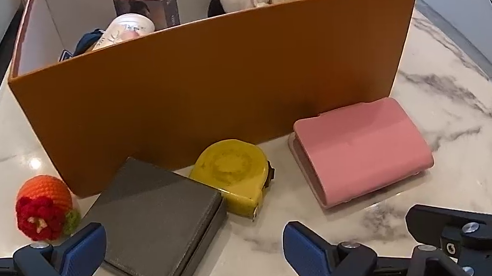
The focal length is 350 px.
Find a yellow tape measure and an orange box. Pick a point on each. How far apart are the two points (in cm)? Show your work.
Yellow tape measure: pixel (229, 176), depth ~ 22.8 cm
Orange box: pixel (217, 84), depth ~ 21.4 cm
Difference across the image ~ 5.8 cm
Depth difference = 22.8 - 21.4 = 1.4 cm
Straight-line distance = sqrt(difference across the image**2 + depth difference**2) = sqrt(5.8**2 + 1.4**2) = 6.0 cm
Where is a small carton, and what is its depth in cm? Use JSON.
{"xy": [147, 3], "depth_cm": 28.1}
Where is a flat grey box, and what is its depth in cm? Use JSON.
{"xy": [155, 228], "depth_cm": 19.5}
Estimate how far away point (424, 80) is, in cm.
29.7
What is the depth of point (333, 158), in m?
0.224
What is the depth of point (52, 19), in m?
0.333
